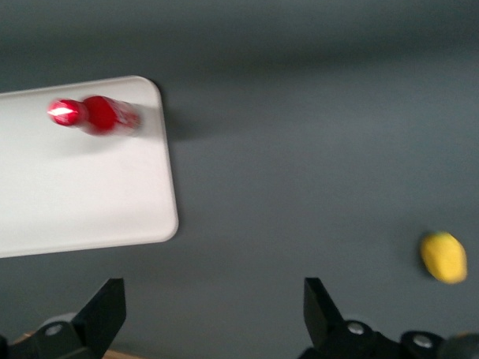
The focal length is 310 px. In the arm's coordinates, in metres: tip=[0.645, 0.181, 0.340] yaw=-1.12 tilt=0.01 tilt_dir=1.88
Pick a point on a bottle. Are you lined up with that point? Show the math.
Bottle: at (92, 114)
Going straight down, the gripper lands at: (226, 185)
Offset right in the image ≈ -0.146 m
Offset up in the image ≈ 0.106 m
Image right, in the arm's axes = (cos(yaw), sin(yaw)) = (cos(-1.12), sin(-1.12)) = (0.436, -0.900)
Image up, in the arm's axes = (-sin(yaw), cos(yaw)) = (0.900, 0.436)
Move = offset right × image right + offset up × image up = -0.146 × (0.436, -0.900) + 0.106 × (0.900, 0.436) = (0.032, 0.178) m
Goal = tip + move = (0.645, 0.181) + (0.032, 0.178) = (0.677, 0.359) m
Distance to move = √(0.032² + 0.178²) = 0.181 m
Lined up (within 0.02 m)? 0.181 ≥ 0.02, so no
